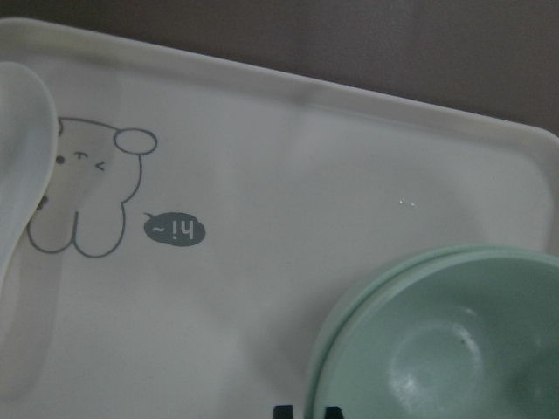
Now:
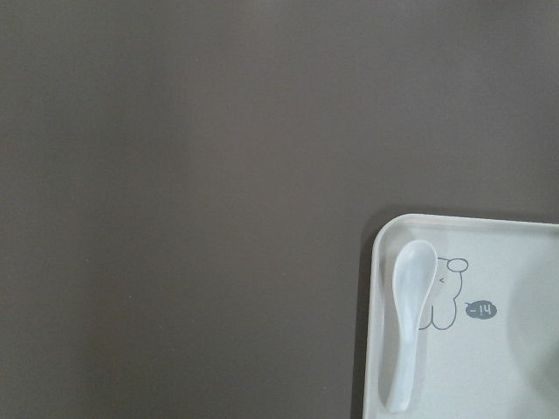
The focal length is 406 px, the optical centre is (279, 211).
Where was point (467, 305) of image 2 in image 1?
[149, 217]
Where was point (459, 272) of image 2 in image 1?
[138, 156]
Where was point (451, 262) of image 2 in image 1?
[122, 134]
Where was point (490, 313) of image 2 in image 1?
[192, 238]
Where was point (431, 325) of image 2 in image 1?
[70, 247]
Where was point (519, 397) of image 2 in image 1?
[232, 387]
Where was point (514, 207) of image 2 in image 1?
[263, 49]
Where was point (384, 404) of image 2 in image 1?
out of view
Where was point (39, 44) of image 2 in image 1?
out of view
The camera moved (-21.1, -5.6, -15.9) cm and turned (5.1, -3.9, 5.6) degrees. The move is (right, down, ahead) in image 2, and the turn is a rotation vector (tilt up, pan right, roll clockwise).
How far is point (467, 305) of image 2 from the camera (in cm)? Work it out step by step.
In image 1: (149, 217)
Lens distortion: small
With the camera's turn undone = (149, 217) rotated by (-5.1, 3.9, -5.6) degrees = (181, 264)
Shift in x = 181 - 467 = -286 px
Pixels from centre = 181 - 279 = -98 px
Depth = (focal length * move right - pixels from centre * move ahead) / shift = (406 * (-21.1) - (-98) * (-15.9)) / (-286) = (-8566.6 - 1558.2) / (-286) = -10124.8 / (-286) = 35.4 cm
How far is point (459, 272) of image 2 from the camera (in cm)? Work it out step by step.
In image 1: (138, 156)
Lens distortion: small
With the camera's turn undone = (138, 156) rotated by (-5.1, 3.9, -5.6) degrees = (166, 205)
Shift in x = 166 - 459 = -293 px
Pixels from centre = 166 - 279 = -113 px
Depth = (focal length * move right - pixels from centre * move ahead) / shift = (406 * (-21.1) - (-113) * (-15.9)) / (-293) = (-8566.6 - 1796.7) / (-293) = -10363.3 / (-293) = 35.4 cm
